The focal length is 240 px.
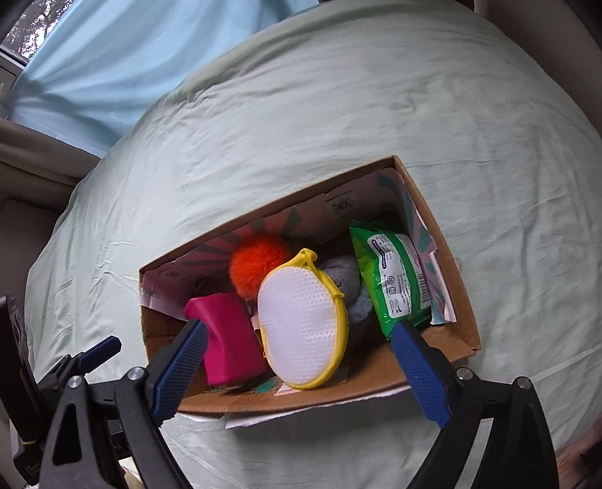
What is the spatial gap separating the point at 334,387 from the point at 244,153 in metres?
0.352

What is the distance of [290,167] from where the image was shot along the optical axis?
0.329m

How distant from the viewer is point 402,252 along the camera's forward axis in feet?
0.668

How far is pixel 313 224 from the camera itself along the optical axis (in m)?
0.241

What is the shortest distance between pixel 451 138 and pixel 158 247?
50.2 centimetres

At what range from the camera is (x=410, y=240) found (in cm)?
22.1

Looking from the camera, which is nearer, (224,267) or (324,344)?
(324,344)

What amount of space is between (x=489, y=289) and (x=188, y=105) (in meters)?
0.693

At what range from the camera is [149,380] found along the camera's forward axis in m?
0.066

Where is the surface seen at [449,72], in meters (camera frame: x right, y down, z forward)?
(0.250, -0.292, 0.273)

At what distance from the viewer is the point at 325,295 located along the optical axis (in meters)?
0.176

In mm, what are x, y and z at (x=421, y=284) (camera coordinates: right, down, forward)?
(108, 35, 197)

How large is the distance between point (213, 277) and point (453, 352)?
0.282 meters

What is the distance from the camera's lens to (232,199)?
1.157ft

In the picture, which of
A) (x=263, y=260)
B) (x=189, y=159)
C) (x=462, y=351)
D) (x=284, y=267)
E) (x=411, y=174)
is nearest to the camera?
(x=462, y=351)

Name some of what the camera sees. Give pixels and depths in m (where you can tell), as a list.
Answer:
- green wipes pack (396, 279): 0.197 m
- grey cloth (348, 286)
- mesh pouch (301, 330)
- pink pouch (228, 338): 0.224 m
- bed sheet (415, 105): 0.283 m
- light blue curtain (119, 46)

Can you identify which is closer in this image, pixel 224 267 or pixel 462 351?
pixel 462 351

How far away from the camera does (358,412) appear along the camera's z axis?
213 millimetres
